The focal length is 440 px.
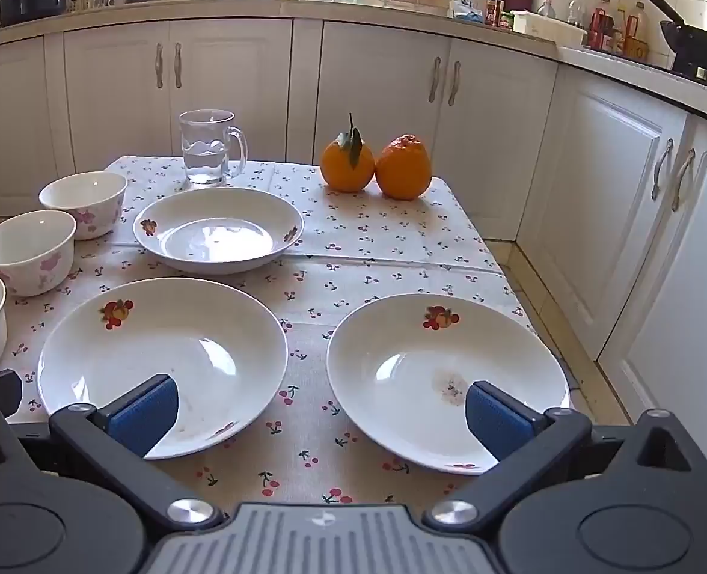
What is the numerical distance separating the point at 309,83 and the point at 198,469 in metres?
1.21

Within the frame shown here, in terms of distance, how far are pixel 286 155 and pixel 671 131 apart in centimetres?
108.5

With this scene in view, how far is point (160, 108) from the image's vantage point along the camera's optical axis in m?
1.22

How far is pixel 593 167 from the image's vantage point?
1.07m

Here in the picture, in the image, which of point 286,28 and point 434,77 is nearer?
point 286,28

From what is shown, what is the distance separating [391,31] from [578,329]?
3.286 feet

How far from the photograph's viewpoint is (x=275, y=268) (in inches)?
17.68

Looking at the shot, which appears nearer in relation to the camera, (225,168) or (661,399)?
(225,168)

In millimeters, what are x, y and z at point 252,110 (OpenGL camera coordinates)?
(-299, 533, -1256)

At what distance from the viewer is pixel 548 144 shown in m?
1.32

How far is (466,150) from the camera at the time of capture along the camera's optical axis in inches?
54.10

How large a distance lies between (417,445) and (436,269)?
0.796 feet

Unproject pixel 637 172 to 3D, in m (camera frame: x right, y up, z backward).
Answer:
(0.680, 0.266, -0.886)

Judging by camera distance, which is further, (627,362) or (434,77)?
(434,77)

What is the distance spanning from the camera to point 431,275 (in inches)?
18.72

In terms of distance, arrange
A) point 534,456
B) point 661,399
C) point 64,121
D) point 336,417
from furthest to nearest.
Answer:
point 64,121 → point 661,399 → point 336,417 → point 534,456

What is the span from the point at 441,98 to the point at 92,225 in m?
1.13

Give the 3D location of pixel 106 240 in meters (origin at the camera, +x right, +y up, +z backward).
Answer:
(-0.280, 0.053, -0.452)

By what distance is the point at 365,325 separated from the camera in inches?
13.82

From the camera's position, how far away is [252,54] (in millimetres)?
1158

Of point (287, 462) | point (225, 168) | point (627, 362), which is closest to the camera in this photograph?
point (287, 462)

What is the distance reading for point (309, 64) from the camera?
1191 mm

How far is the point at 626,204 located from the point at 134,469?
1.15m
